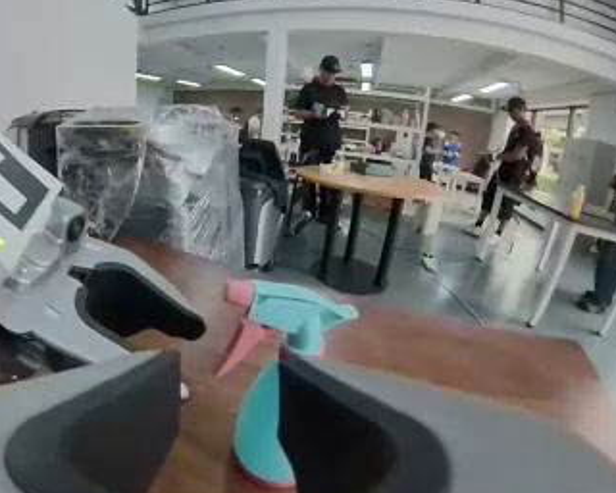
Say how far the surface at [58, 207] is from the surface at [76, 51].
Approximately 91.1 in.
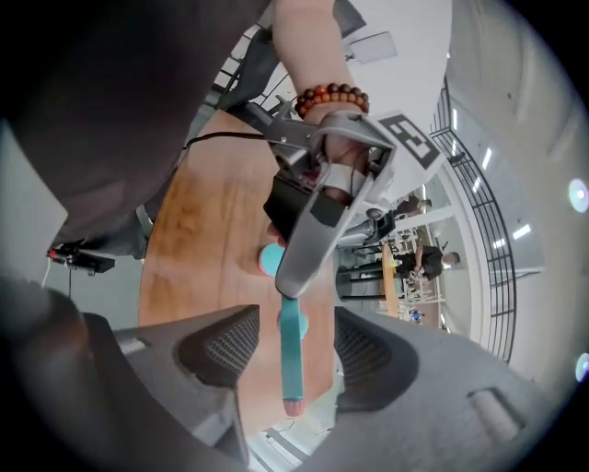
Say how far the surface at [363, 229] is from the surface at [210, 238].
Approximately 61.9 in.
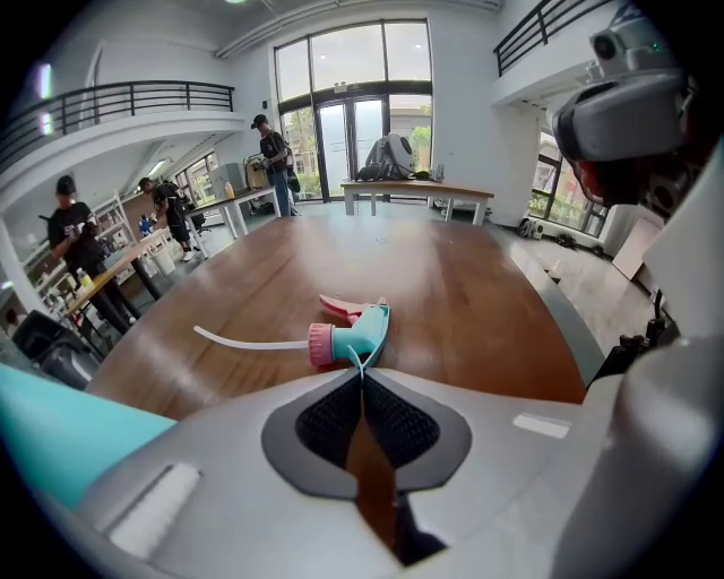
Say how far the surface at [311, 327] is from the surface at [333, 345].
Approximately 0.9 in.
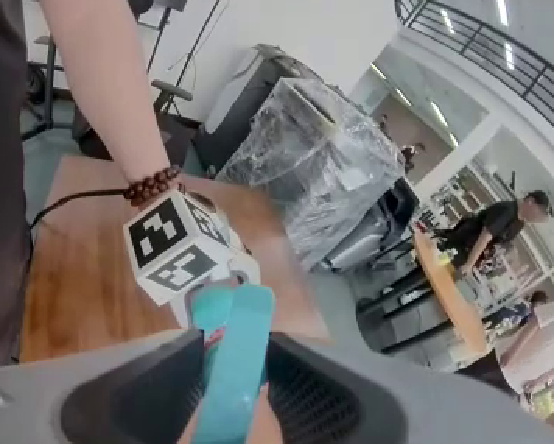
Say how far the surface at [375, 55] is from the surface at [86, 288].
Approximately 117.1 in.
